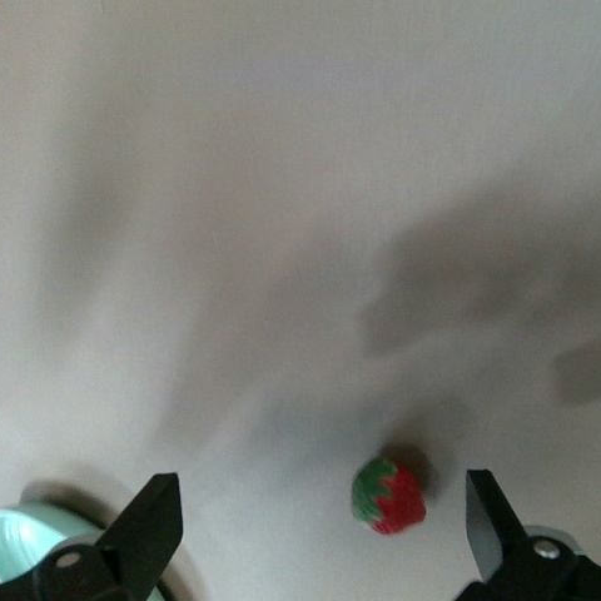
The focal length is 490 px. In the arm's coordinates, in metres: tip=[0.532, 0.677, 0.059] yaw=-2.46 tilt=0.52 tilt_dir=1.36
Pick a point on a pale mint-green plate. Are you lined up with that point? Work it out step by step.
Pale mint-green plate: pixel (18, 535)
Where the gripper would land: (380, 393)
Error right in the picture: about -0.291 m
Error up in the picture: about -0.199 m
Picture right, in the arm's axes = (cos(yaw), sin(yaw)) = (cos(-2.46), sin(-2.46)) = (-0.777, -0.630)
Picture up, in the arm's axes = (-sin(yaw), cos(yaw)) = (0.630, -0.777)
Move = error right * picture right + error up * picture up = -0.291 * (-0.777, -0.630) + (-0.199) * (0.630, -0.777) = (0.101, 0.338) m
Goal = tip + move = (0.532, 0.677) + (0.101, 0.338) = (0.633, 1.015) m
Distance to move = sqrt(0.101^2 + 0.338^2) = 0.353 m
Lined up (within 0.02 m)? 0.353 >= 0.02, so no
